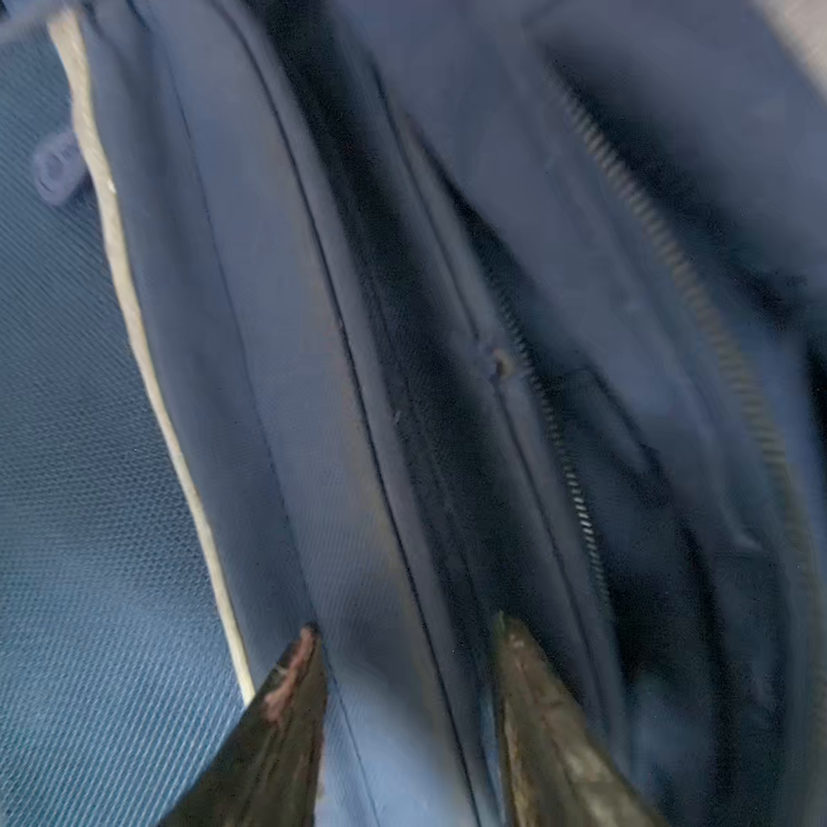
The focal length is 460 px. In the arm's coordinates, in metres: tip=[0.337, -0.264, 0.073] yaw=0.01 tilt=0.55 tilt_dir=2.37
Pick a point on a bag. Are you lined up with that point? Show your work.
Bag: pixel (279, 199)
Spot straight below the gripper: (405, 662)
Error right in the image ≈ -0.021 m
Error up in the image ≈ 0.084 m
Image right, in the arm's axes = (cos(yaw), sin(yaw)) = (cos(0.01), sin(0.01)) = (1.000, 0.010)
Image up, in the arm's axes = (-sin(yaw), cos(yaw)) = (-0.010, 1.000)
Move = error right · image right + error up · image up = -0.021 · (1.000, 0.010) + 0.084 · (-0.010, 1.000) = (-0.022, 0.084) m
New position = tip + move = (0.337, -0.264) + (-0.022, 0.084) = (0.315, -0.180) m
Length of the move = √((-0.022)² + 0.084²) = 0.087 m
Lined up (within 0.02 m)? 0.087 ≥ 0.02, so no
